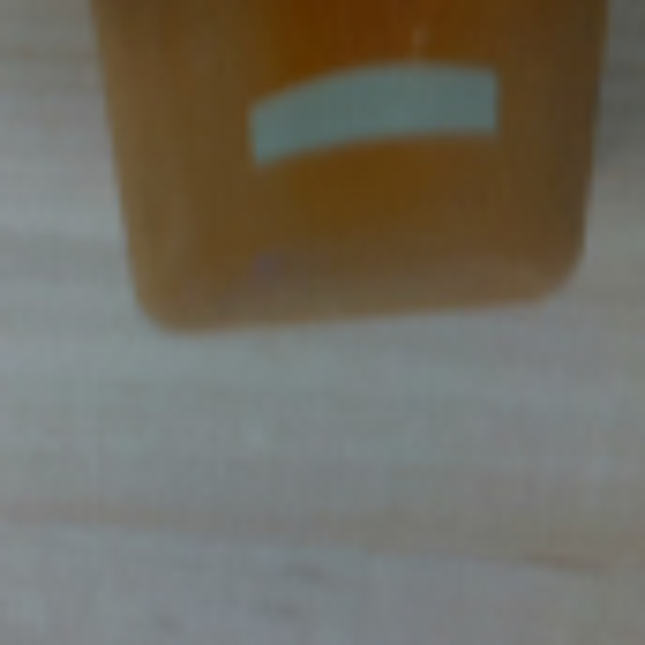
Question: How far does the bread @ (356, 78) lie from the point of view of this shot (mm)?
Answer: 82

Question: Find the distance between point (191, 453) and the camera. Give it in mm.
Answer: 131

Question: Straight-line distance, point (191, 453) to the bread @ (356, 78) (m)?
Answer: 0.062

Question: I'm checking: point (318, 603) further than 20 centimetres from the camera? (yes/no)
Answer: No

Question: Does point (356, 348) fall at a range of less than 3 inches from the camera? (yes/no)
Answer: No

